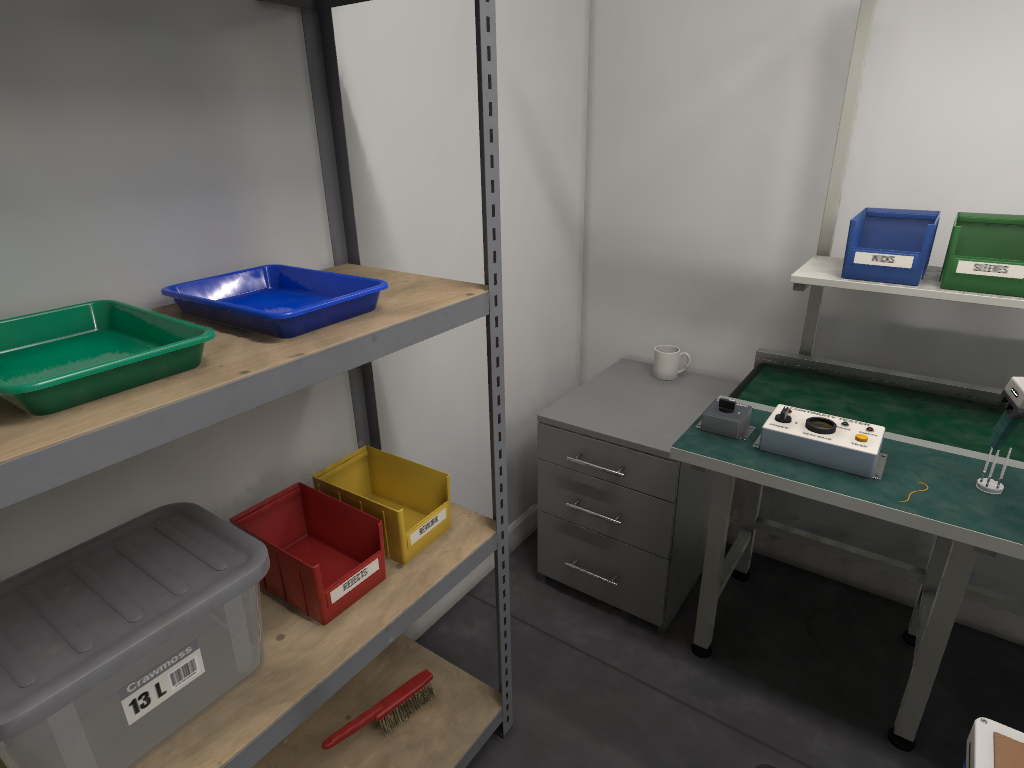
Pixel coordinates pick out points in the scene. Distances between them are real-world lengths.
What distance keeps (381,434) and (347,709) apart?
2.125ft

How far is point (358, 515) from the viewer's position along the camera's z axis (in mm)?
1102

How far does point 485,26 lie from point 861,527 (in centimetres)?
175.6

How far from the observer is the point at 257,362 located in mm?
738

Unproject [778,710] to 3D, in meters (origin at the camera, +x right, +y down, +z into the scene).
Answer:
(0.665, 0.815, 1.524)

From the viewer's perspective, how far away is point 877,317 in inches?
65.05

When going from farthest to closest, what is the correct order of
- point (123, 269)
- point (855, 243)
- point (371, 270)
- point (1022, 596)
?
1. point (1022, 596)
2. point (855, 243)
3. point (371, 270)
4. point (123, 269)

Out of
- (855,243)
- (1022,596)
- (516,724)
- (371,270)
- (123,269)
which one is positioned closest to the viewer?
(123,269)

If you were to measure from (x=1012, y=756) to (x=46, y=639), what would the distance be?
3.366 feet

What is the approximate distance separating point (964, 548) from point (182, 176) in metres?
1.59

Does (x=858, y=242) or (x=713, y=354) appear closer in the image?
(x=858, y=242)

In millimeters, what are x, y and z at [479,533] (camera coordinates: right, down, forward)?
(-66, 302, 1233)

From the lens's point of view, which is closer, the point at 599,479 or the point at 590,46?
the point at 599,479

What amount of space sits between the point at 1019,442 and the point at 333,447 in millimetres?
1439

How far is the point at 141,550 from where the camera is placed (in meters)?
0.89

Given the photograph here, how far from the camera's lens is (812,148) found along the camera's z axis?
1611 millimetres

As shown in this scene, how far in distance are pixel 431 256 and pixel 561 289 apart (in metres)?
0.66

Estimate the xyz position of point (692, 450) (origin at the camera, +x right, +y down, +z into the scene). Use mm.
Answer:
(362, 133, 1224)

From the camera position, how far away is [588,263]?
2107 millimetres

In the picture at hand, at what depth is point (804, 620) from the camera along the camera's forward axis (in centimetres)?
179.7

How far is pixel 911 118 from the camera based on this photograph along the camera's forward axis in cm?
147.2

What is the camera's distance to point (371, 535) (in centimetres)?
109.7

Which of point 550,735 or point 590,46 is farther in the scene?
point 590,46
